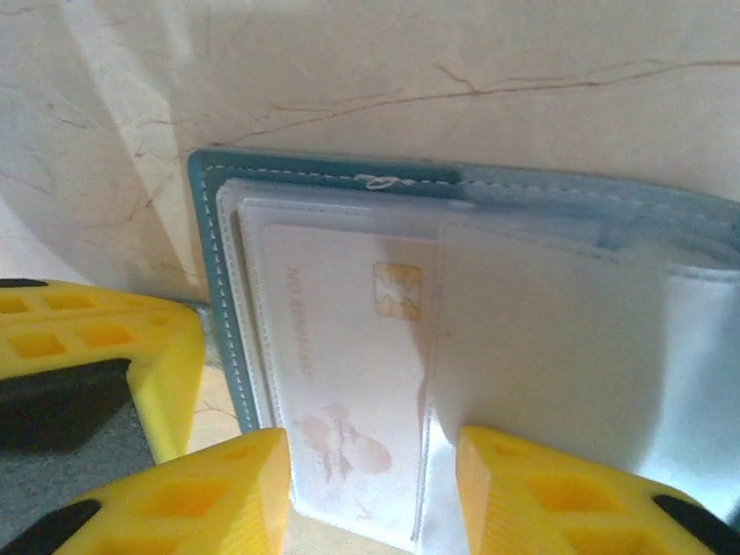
(1) In this image, would the thin whitish credit card be right or left of the card holder at (553, 309)?
Options: left | right
Solution: left
(2) If the goal is to close the gap to the thin whitish credit card, should the gripper travel up or down in the image?
Options: down | up
Solution: up
